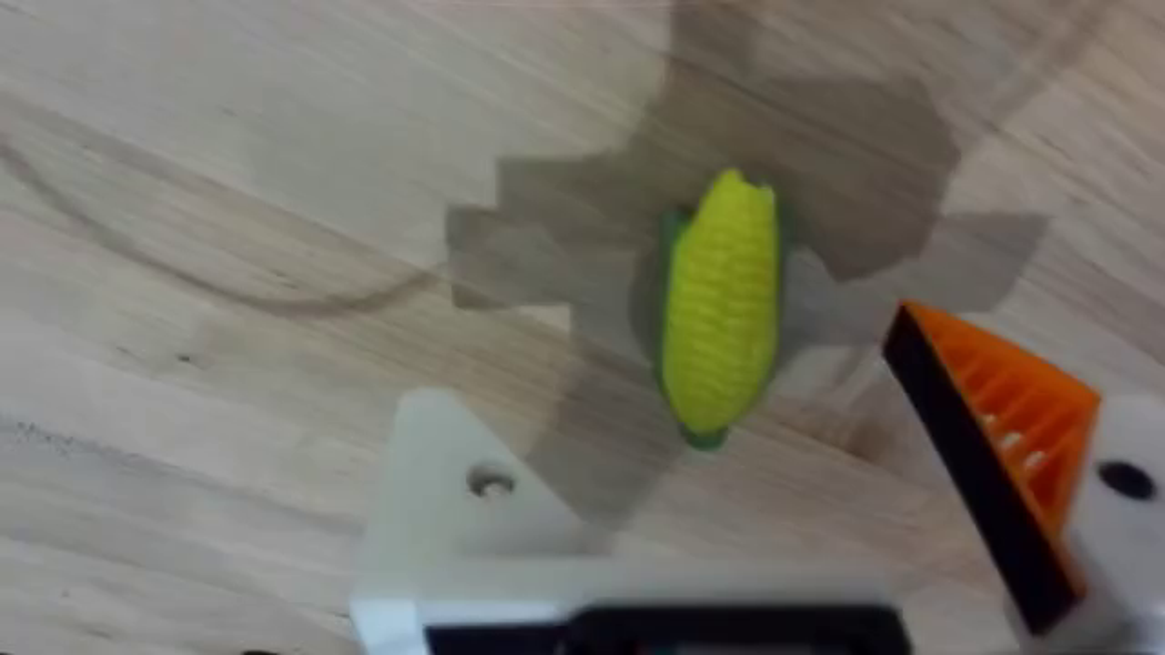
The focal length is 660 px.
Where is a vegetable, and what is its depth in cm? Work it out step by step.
Position in the image: (721, 299)
Edges: (665, 306), (778, 312)
Size in pixels = sqrt((778 - 665)^2 + (312 - 306)^2) = 113 px
Physical size: about 3.0 cm
Distance from the camera = focal length * physical size / size in pixels = 660 * 3.0 / 113 = 17.5 cm
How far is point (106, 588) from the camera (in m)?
0.288
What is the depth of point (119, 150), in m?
0.183
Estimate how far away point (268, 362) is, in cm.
22.2
